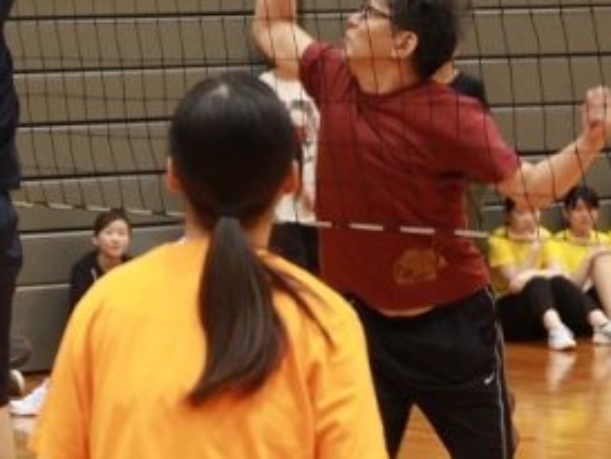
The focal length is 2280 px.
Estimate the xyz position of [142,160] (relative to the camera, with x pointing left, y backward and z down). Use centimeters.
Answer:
(91, -1267, -39)

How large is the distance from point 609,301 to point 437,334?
8.49m

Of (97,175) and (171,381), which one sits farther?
(97,175)

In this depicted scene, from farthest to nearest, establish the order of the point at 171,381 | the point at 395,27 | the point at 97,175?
1. the point at 97,175
2. the point at 395,27
3. the point at 171,381

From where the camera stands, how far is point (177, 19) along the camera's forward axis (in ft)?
42.6

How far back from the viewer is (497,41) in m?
14.2

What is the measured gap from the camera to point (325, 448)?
282 cm

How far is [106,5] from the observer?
12756 millimetres

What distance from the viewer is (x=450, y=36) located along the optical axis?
5.45m

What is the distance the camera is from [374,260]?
5.42 meters

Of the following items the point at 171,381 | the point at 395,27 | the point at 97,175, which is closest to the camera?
the point at 171,381

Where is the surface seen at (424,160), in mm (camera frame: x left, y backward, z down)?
(-280, -5429, -165)

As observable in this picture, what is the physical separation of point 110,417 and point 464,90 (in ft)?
10.3

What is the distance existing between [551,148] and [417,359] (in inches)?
349

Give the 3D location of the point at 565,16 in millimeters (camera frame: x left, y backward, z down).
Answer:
(-1619, -14372, -1331)

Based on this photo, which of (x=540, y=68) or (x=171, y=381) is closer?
(x=171, y=381)

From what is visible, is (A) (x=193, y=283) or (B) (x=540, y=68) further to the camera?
(B) (x=540, y=68)

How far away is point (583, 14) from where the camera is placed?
14491mm

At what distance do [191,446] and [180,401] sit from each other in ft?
0.19

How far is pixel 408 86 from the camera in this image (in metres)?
5.45

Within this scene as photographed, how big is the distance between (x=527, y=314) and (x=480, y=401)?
329 inches

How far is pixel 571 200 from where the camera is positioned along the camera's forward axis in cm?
1382

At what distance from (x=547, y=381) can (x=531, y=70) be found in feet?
9.77
